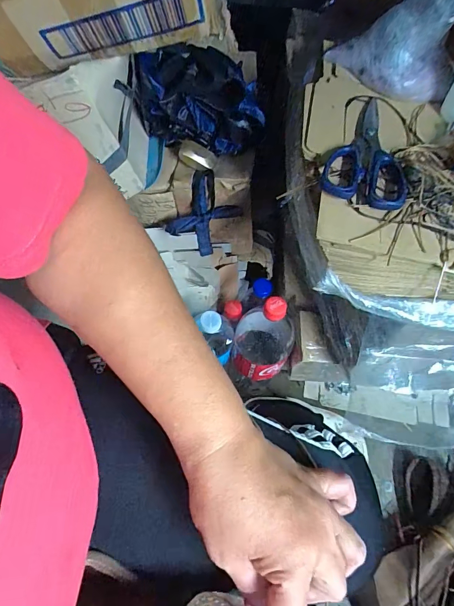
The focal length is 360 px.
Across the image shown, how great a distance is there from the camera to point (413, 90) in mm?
422

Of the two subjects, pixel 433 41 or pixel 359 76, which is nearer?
pixel 433 41

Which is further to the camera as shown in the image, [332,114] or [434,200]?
[332,114]

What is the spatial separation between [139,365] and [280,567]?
13.5 centimetres

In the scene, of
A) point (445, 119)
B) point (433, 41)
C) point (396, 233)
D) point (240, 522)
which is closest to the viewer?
point (240, 522)

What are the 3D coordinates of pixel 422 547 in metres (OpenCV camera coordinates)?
(0.292, 0.366, 0.543)

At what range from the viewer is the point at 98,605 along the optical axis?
0.247 meters

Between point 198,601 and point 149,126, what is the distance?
53.1 cm

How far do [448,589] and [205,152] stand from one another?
2.356 feet

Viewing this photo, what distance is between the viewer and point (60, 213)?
21.8cm

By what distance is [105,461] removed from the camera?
25.5 cm

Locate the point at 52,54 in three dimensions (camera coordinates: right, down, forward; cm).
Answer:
(-18.0, -25.5, 37.3)

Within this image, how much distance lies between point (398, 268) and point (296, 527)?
0.250m

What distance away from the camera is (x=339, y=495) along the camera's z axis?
24.7 cm

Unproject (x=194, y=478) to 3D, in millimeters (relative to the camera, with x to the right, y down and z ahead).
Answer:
(-19, 104, 214)

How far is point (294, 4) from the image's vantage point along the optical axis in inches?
23.84

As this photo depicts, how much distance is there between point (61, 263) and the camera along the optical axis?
217mm

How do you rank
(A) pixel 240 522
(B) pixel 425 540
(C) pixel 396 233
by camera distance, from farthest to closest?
(B) pixel 425 540 → (C) pixel 396 233 → (A) pixel 240 522

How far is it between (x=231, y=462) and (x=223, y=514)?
28 millimetres

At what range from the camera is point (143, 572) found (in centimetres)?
24.9

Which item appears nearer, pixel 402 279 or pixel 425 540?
pixel 402 279

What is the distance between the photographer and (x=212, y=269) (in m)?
0.595

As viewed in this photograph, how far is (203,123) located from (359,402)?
1.938 ft
